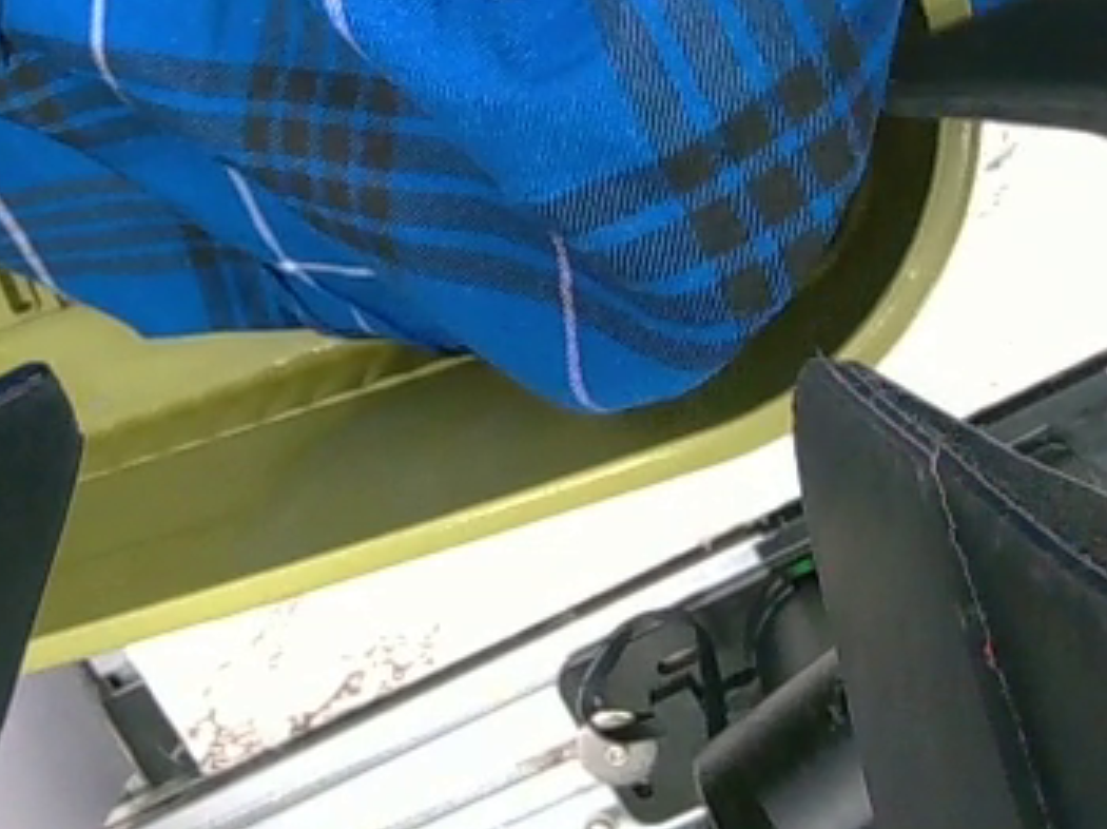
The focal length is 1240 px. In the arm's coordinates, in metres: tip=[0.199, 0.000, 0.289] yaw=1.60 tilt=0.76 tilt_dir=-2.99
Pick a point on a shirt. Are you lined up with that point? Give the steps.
Shirt: pixel (124, 11)
Spot straight below the gripper: (503, 276)
Offset right in the image ~ -0.085 m
Offset up in the image ~ 0.052 m
Image right, in the arm's axes = (cos(yaw), sin(yaw)) = (cos(1.60), sin(1.60)) = (-0.029, 1.000)
Image up, in the arm's axes = (-sin(yaw), cos(yaw)) = (-1.000, -0.029)
Move = offset right * image right + offset up * image up = -0.085 * (-0.029, 1.000) + 0.052 * (-1.000, -0.029) = (-0.050, -0.087) m
Target = tip + move = (0.199, 0.000) + (-0.050, -0.087) = (0.149, -0.087) m
Distance to move = sqrt((-0.050)**2 + (-0.087)**2) = 0.100 m
Lined up (within 0.02 m)? 0.100 >= 0.02, so no
